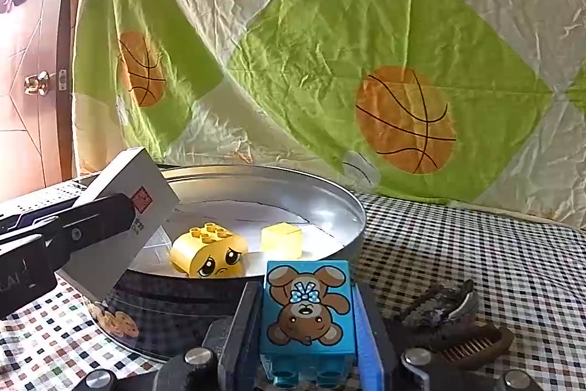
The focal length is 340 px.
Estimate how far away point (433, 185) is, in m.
0.506
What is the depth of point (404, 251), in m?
0.368
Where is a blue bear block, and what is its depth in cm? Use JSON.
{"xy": [307, 316], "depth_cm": 10.9}
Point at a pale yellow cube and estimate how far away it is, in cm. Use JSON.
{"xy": [282, 239], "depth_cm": 30.6}
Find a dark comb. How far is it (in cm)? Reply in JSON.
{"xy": [466, 346], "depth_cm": 20.0}
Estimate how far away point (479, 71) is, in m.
0.416
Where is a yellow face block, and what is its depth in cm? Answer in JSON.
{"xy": [211, 250], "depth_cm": 26.6}
